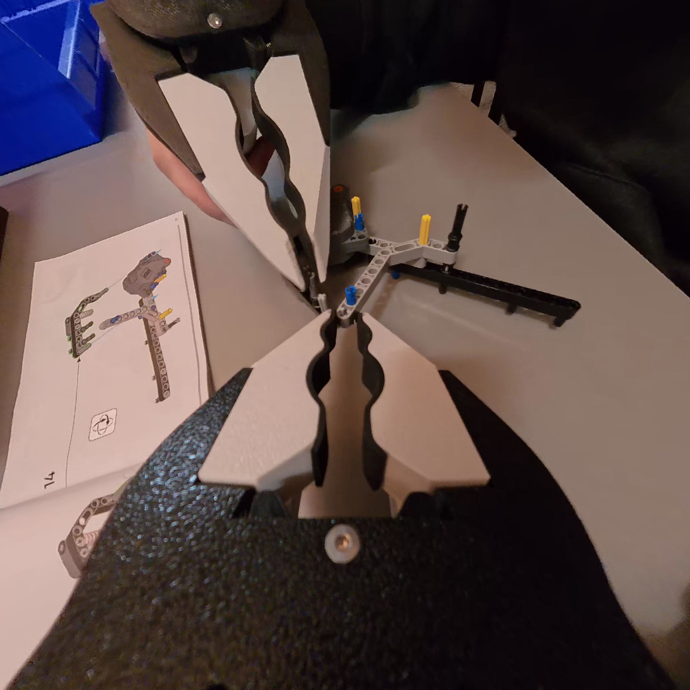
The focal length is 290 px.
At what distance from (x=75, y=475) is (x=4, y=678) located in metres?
0.079

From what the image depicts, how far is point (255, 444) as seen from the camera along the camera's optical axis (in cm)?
7.2

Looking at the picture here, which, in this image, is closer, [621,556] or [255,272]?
[621,556]

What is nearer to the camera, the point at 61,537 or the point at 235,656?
the point at 235,656

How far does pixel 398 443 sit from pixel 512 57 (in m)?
0.325

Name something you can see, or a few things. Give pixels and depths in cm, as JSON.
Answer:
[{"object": "dark grey block", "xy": [341, 224], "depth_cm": 16.9}, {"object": "grey table", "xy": [532, 388], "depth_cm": 15.6}, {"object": "open instruction booklet", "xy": [112, 336], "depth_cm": 20.1}, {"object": "grey angled beam", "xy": [377, 268], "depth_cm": 15.4}, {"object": "long black beam", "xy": [485, 284], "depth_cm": 16.3}]

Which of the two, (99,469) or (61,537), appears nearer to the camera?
(61,537)

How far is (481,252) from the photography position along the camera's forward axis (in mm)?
193

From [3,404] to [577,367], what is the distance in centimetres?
35.6

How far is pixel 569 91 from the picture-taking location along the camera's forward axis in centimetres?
20.3

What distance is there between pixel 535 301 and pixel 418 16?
238 millimetres

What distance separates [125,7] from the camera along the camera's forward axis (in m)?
0.113

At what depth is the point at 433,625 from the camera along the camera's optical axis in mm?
41

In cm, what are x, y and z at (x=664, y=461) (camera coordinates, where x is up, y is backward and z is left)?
(-5.5, -13.6, -15.0)

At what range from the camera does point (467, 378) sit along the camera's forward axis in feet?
0.533

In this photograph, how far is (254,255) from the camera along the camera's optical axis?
217 millimetres

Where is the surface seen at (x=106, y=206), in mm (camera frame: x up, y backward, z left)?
(125, -259, 214)

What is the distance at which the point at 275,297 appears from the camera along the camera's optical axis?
0.655 ft
